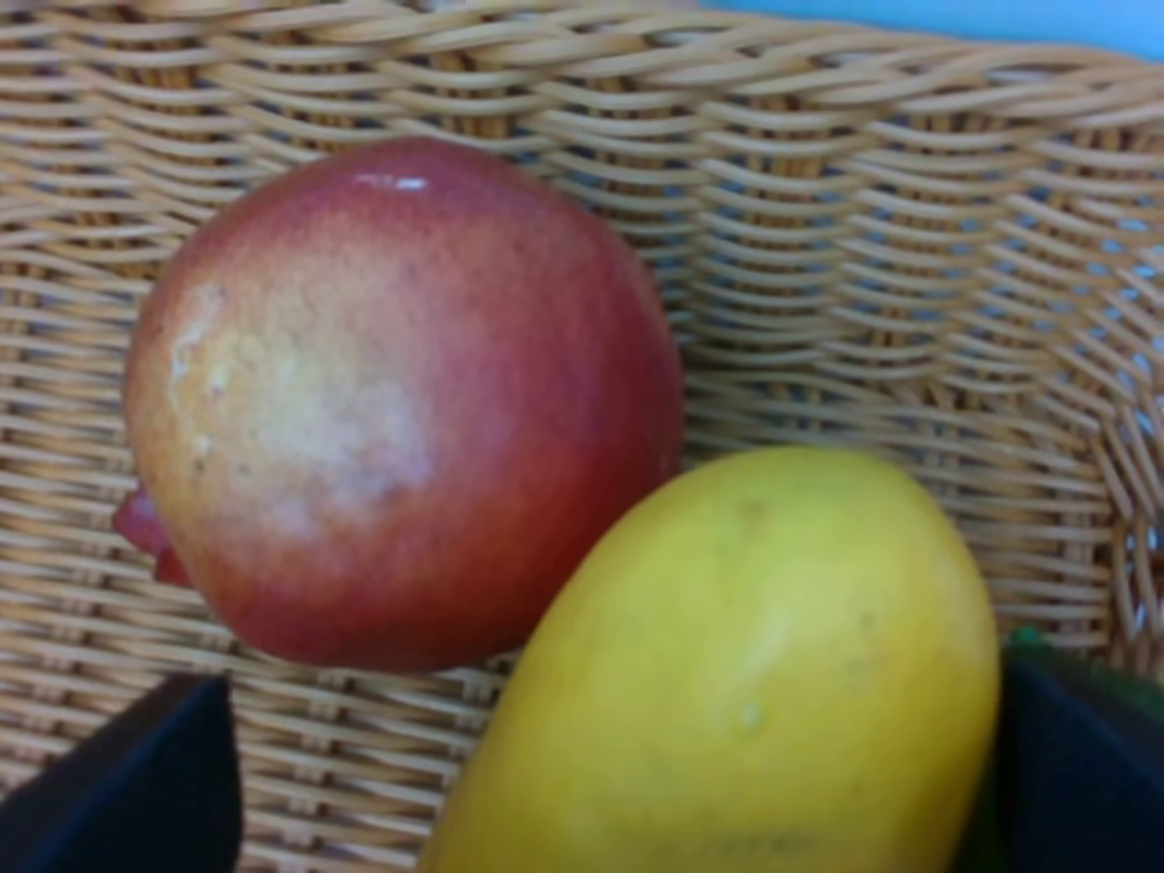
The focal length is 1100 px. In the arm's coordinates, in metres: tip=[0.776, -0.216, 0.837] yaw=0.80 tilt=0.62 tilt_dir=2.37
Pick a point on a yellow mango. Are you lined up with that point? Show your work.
Yellow mango: at (746, 673)
Going straight down, the gripper lands at: (610, 716)
Offset right in the picture ~ 0.013 m
Offset up in the picture ~ 0.004 m
Picture right, in the arm's axes = (cos(yaw), sin(yaw)) = (cos(0.80), sin(0.80)) = (0.697, 0.717)
Picture up, in the arm's axes = (-sin(yaw), cos(yaw)) = (-0.717, 0.697)
Move = offset right * picture right + offset up * picture up = 0.013 * (0.697, 0.717) + 0.004 * (-0.717, 0.697) = (0.006, 0.012) m
Goal = tip + move = (0.776, -0.216) + (0.006, 0.012) = (0.782, -0.204) m
Distance to move = sqrt(0.006**2 + 0.012**2) = 0.013 m
Lined up (within 0.02 m)? 0.013 < 0.02, so yes
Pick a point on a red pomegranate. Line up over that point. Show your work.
Red pomegranate: at (391, 401)
Going straight down, the gripper lands at: (610, 716)
Offset right in the picture ~ -0.026 m
Offset up in the picture ~ 0.036 m
Picture right, in the arm's axes = (cos(yaw), sin(yaw)) = (cos(0.80), sin(0.80)) = (0.697, 0.717)
Picture up, in the arm's axes = (-sin(yaw), cos(yaw)) = (-0.717, 0.697)
Move = offset right * picture right + offset up * picture up = -0.026 * (0.697, 0.717) + 0.036 * (-0.717, 0.697) = (-0.044, 0.006) m
Goal = tip + move = (0.776, -0.216) + (-0.044, 0.006) = (0.732, -0.210) m
Distance to move = sqrt((-0.044)**2 + 0.006**2) = 0.044 m
Lined up already (within 0.02 m)? 0.044 >= 0.02, so no
